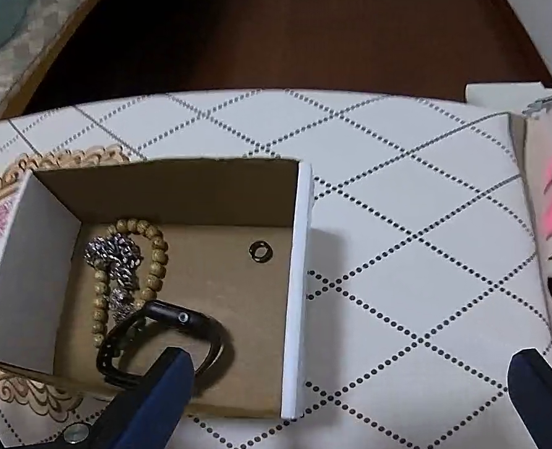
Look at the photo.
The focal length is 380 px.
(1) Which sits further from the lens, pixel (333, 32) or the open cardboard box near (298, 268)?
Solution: pixel (333, 32)
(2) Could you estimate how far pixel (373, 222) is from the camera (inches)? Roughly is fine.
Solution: 10 inches
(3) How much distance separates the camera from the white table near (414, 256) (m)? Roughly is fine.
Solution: 0.23 meters
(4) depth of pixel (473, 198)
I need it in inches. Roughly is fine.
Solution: 9 inches
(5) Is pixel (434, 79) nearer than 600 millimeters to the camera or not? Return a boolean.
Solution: false
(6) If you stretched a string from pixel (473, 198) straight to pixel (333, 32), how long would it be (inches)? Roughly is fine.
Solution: 37 inches
